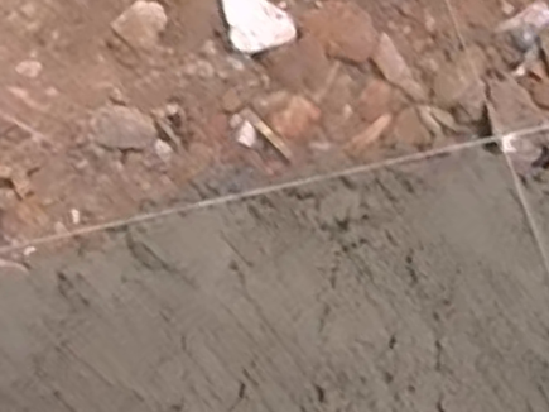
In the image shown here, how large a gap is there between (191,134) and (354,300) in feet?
0.60

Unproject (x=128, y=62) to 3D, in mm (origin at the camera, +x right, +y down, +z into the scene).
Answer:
(-111, -110, 649)

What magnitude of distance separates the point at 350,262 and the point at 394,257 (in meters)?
0.03

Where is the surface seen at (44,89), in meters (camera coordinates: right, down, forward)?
(-0.172, -0.088, 0.644)

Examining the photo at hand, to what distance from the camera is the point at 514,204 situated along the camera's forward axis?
54.0 cm

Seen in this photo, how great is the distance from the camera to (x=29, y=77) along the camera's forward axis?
650 mm

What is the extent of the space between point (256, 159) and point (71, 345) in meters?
0.19

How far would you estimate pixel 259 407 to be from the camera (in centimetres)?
50.6

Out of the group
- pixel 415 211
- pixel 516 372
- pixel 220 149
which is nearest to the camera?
pixel 516 372

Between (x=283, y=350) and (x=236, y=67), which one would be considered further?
(x=236, y=67)

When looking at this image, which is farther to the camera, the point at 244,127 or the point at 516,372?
the point at 244,127

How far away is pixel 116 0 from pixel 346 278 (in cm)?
30.7

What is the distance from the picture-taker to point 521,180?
1.798ft

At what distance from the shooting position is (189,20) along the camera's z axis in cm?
65.1

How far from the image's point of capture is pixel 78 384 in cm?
52.5

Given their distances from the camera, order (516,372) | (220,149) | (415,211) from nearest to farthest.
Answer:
(516,372) → (415,211) → (220,149)

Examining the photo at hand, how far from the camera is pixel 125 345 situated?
53.2 cm

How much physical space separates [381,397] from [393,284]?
73 mm

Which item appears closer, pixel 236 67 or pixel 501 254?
pixel 501 254

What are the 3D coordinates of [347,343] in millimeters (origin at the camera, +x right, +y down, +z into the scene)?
(46, 85, 513)

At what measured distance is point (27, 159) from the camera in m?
0.61

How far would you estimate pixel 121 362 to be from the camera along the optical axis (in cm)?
52.8

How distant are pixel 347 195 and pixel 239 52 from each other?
0.16m
